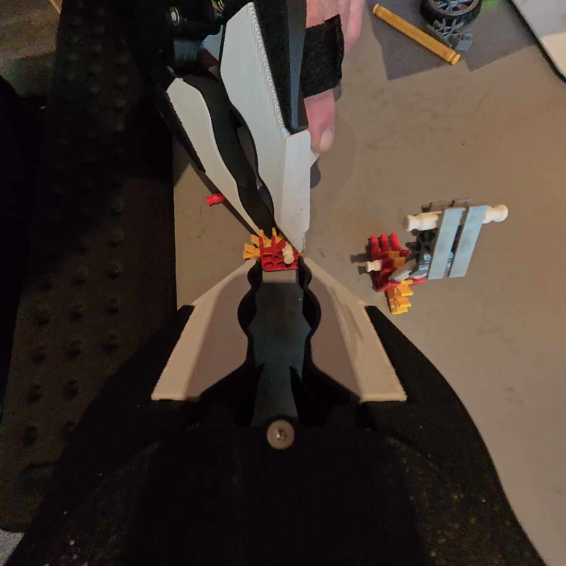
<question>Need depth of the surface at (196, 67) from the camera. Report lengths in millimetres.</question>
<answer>approximately 119 millimeters</answer>
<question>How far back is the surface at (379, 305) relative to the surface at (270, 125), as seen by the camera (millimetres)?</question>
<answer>approximately 49 millimeters</answer>
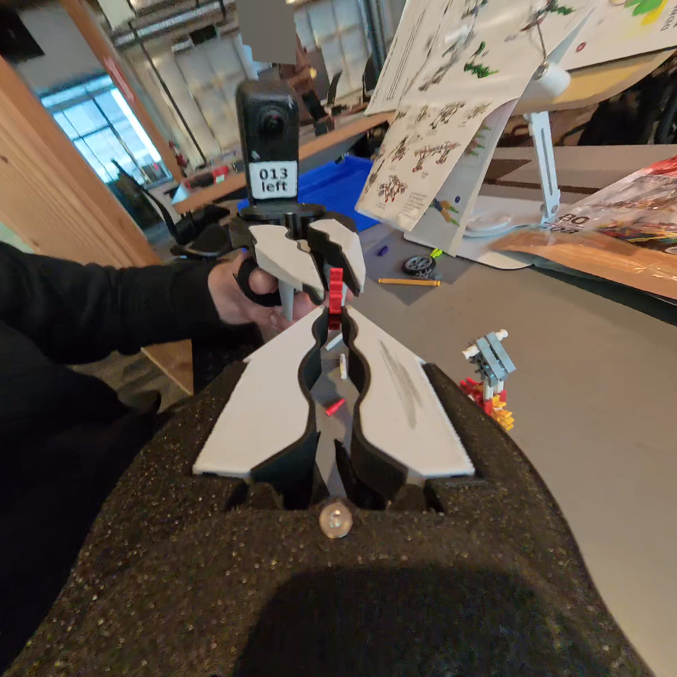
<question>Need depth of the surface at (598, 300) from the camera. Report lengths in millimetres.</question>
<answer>approximately 268 millimeters</answer>
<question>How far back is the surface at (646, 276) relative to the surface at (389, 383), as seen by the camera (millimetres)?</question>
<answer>approximately 155 millimeters</answer>
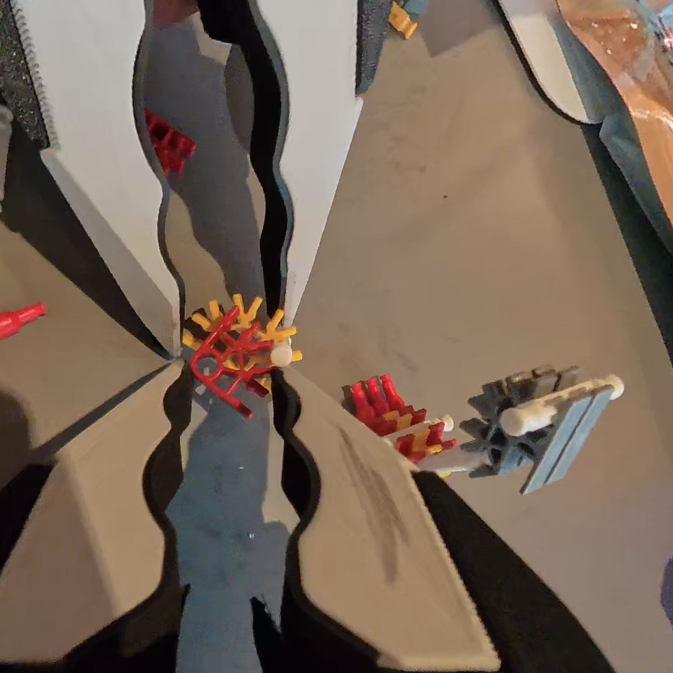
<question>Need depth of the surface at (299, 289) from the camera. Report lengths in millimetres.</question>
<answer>approximately 152 millimeters</answer>
